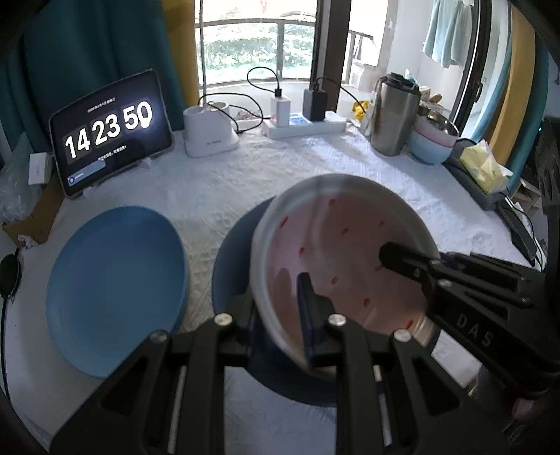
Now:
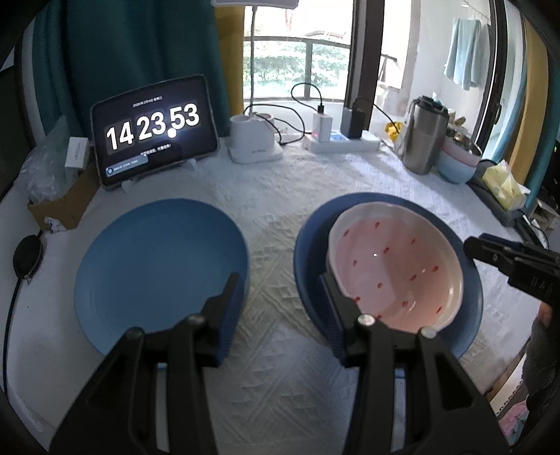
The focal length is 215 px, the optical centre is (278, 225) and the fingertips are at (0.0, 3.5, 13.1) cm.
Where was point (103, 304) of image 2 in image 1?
[73, 321]
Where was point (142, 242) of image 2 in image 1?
[99, 254]
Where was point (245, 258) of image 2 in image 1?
[183, 265]
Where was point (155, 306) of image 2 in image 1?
[116, 318]
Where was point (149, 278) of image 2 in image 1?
[108, 291]
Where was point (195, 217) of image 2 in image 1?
[143, 225]
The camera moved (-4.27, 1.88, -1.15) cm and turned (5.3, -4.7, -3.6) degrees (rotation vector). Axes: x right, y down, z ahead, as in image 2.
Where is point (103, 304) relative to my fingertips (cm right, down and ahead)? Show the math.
Same point in image 1: (73, 321)
Lens distortion: too large to triangulate
Estimated depth ≈ 15.7 cm
Right of the camera ≈ -18.2 cm
Down from the camera ≈ 8.2 cm
Offset = (right, down, depth) − fingertips = (-18.2, 8.2, 15.7) − (0.0, 3.5, 13.1) = (-18.2, 4.7, 2.6) cm
Between the fingers? no
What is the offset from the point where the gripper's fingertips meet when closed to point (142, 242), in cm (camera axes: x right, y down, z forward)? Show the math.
Same point in image 1: (99, 254)
Lens distortion: too large to triangulate
Estimated depth ≈ 22.1 cm
Right of the camera ≈ -16.4 cm
Down from the camera ≈ 2.0 cm
Offset = (right, down, depth) − fingertips = (-16.4, 2.0, 22.1) − (0.0, 3.5, 13.1) = (-16.4, -1.5, 9.0) cm
Between the fingers? no
